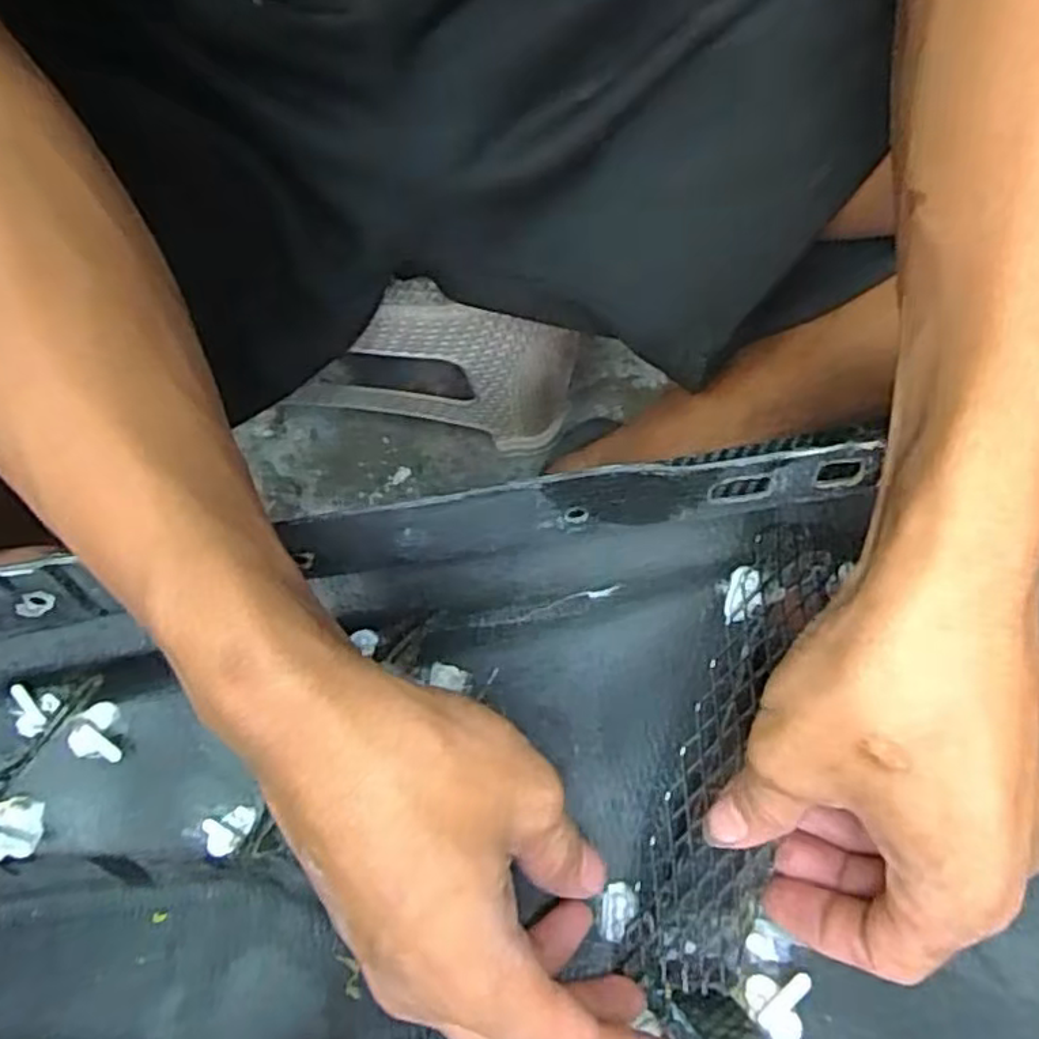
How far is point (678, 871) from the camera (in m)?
0.292
